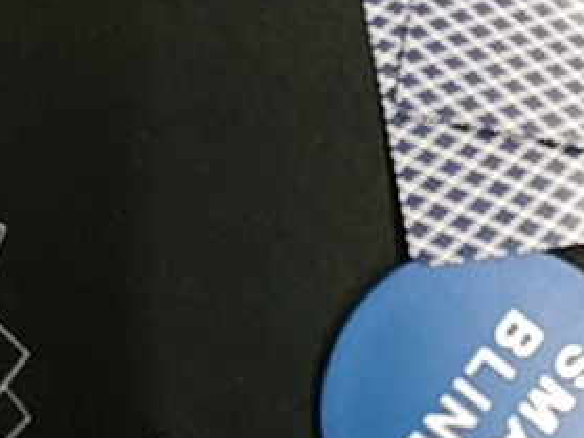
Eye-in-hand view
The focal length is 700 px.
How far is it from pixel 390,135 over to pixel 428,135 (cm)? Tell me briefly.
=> About 0.6 centimeters, straight-line.
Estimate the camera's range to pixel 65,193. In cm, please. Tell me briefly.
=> About 11.0 centimeters from the camera.
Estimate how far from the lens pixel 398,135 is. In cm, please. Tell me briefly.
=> 10.4 centimeters.
